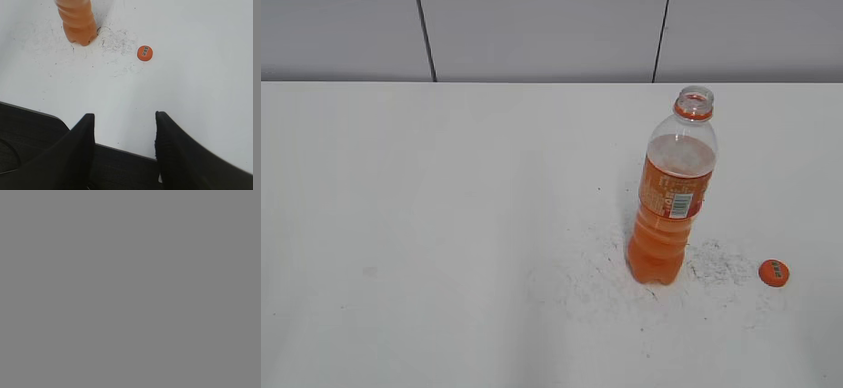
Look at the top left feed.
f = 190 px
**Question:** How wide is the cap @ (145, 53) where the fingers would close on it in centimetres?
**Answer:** 2.9 cm

